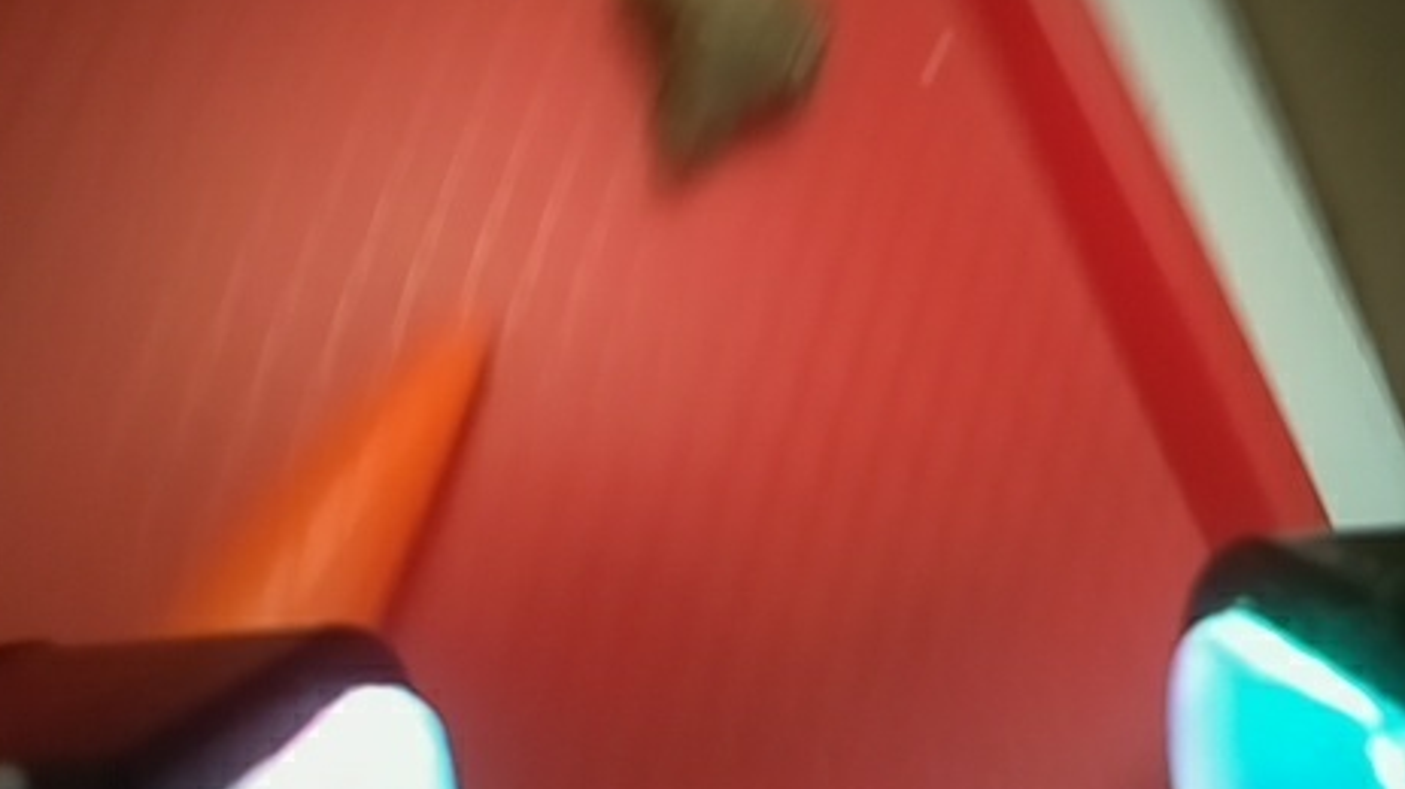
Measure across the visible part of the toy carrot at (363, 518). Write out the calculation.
True size ≈ 2.1 cm
Edge pixels: (303, 461), (404, 557)
Size in pixels = √((404 - 303)² + (557 - 461)²) = 139 px
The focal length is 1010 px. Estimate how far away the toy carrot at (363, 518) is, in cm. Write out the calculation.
Depth = focal length × true size / size in pixels = 1010 × 2.1 / 139 = 15.3 cm
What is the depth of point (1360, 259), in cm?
21.0
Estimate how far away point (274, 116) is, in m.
0.157
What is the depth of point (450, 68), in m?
0.165
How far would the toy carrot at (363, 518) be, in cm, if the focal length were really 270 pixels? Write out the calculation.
Depth = focal length × true size / size in pixels = 270 × 2.1 / 139 = 4.1 cm
